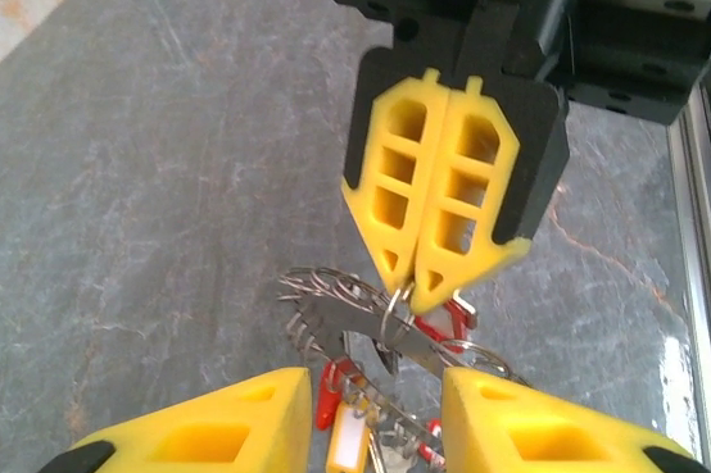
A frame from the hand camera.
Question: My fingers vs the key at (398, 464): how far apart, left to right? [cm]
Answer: 1.3 right

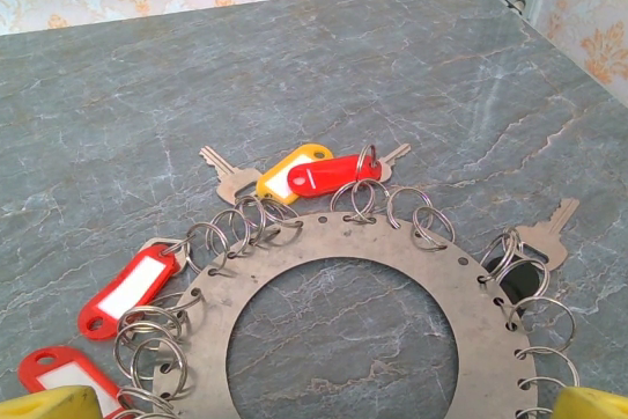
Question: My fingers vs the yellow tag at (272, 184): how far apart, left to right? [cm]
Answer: 2.7 left

